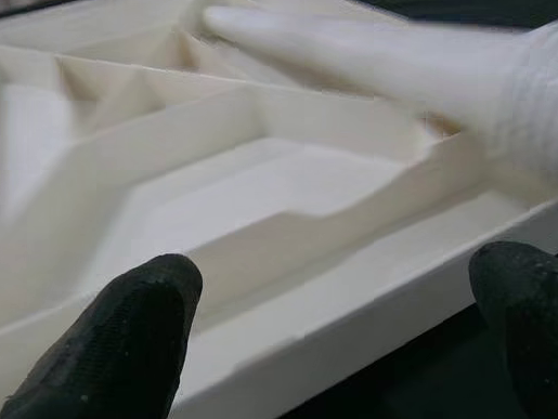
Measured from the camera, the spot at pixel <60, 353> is 7 cm away.
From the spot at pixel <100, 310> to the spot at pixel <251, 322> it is 9 cm.
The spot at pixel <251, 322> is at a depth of 16 cm.
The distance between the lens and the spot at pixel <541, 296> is 7 cm.
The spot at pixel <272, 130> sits 25 cm from the camera.
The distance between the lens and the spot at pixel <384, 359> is 15 cm.
